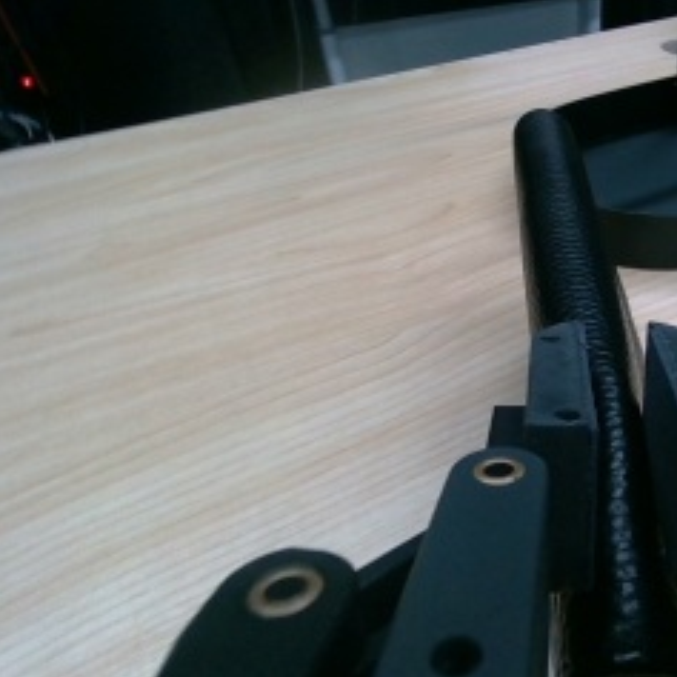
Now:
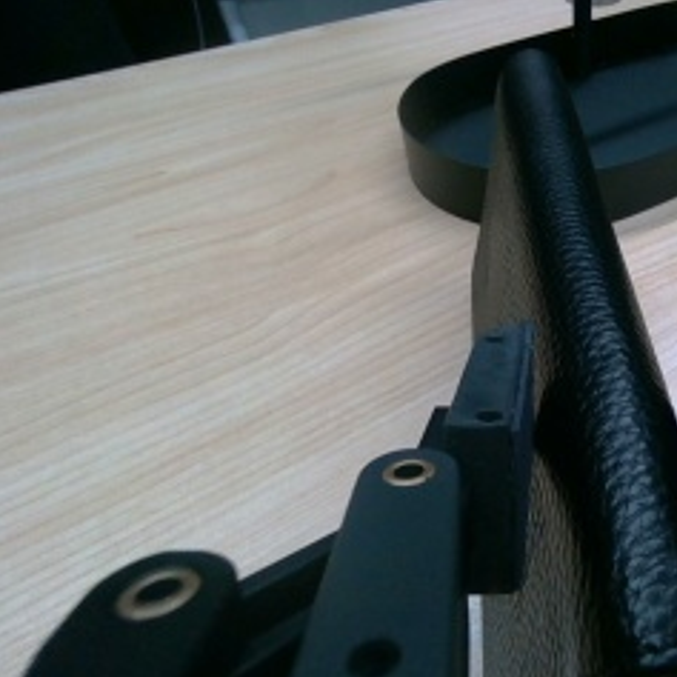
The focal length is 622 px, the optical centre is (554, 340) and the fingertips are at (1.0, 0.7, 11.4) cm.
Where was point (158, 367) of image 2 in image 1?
[303, 375]
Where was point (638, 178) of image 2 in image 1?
out of view
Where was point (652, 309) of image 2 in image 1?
out of view
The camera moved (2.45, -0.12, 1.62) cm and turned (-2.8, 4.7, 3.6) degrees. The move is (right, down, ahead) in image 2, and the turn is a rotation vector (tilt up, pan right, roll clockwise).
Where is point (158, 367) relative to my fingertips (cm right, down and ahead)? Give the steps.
In image 1: (303, 375)
Lens distortion: small
Corrected for the turn = (303, 375) rotated by (2.8, -4.7, -3.6) degrees = (244, 363)
Disparity in x = 244 − 158 = 86 px
Pixels from centre = 244 − 554 = -310 px
Depth = (focal length × move right − pixels from centre × move ahead) / disparity = (622 × 2.45 − (-310) × 1.62) / 86 = (1523.9 − (-502.2)) / 86 = 2026.1 / 86 = 23.6 cm
Right of the camera = (x − centre x) × depth / focal length = (158 − 554) × 23.6 / 622 = -15.0 cm
Down from the camera = (y − centre y) × depth / focal length = (367 − 340) × 23.6 / 622 = 1.0 cm
From the fingertips = (right, down, depth) − fingertips = (-15.0, 1.0, 23.6) − (1.0, 0.7, 11.4) = (-16.0, 0.3, 12.2) cm
Would closing now pinch that exact spot? no
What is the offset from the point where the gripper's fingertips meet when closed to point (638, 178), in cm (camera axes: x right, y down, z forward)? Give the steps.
In image 1: out of view, so can't triangulate
Depth ≈ 28.2 cm
Right of the camera = (x − centre x) × depth / focal length = (638 − 554) × 28.2 / 622 = 3.8 cm
Down from the camera = (y − centre y) × depth / focal length = (178 − 340) × 28.2 / 622 = -7.3 cm
From the fingertips = (right, down, depth) − fingertips = (3.8, -7.3, 28.2) − (1.0, 0.7, 11.4) = (2.8, -8.0, 16.8) cm
Would closing now pinch that exact spot? no
